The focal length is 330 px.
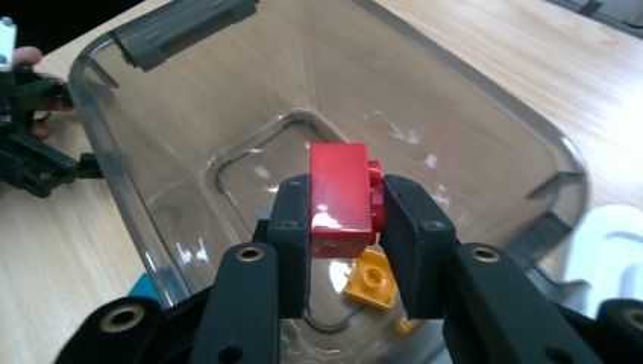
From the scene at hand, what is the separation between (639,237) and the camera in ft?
0.73

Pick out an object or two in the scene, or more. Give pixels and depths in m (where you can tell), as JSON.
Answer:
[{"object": "clear plastic storage bin", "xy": [486, 91]}, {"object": "orange studded brick", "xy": [370, 278], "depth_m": 0.220}, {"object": "small red plastic building brick", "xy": [338, 199]}]

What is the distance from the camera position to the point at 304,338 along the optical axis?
222mm

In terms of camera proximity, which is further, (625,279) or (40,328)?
(40,328)

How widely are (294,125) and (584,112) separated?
257 mm

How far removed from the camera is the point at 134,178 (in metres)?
0.15

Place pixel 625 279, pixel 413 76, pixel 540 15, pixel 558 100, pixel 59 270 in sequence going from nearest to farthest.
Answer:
pixel 413 76 < pixel 625 279 < pixel 59 270 < pixel 558 100 < pixel 540 15

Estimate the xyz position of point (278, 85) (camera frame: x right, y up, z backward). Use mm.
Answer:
(-38, 86, -294)

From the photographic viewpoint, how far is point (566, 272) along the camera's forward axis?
0.22 m

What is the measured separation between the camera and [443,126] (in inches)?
7.59

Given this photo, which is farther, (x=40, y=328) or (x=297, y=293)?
(x=40, y=328)

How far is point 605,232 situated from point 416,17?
277mm

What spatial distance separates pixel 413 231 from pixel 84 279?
28.5 centimetres

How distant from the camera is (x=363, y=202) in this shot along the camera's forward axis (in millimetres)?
96

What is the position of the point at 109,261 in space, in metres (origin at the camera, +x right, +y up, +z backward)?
(-0.170, -0.064, -0.264)

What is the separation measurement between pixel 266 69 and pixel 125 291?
8.19 inches

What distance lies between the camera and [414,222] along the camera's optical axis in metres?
0.08

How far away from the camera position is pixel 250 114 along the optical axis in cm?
30.0
